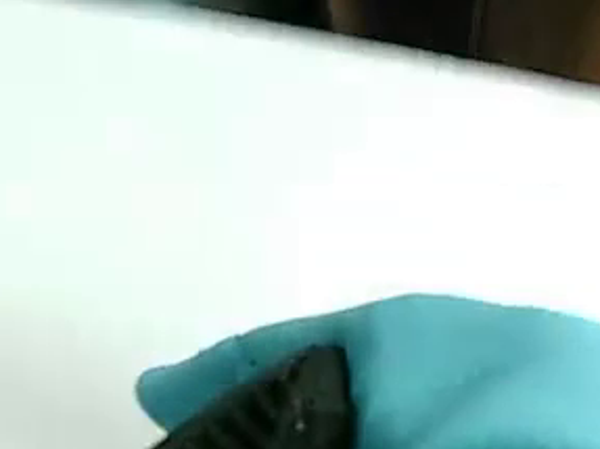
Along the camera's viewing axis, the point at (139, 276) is 45.9cm out.
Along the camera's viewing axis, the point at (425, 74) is 54.4cm out.
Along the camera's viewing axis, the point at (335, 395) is 12.3cm out.
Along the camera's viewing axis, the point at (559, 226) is 47.0cm out.
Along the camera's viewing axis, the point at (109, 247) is 47.0cm out.
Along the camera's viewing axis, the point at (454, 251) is 46.1cm out.
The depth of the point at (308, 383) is 12.1cm.
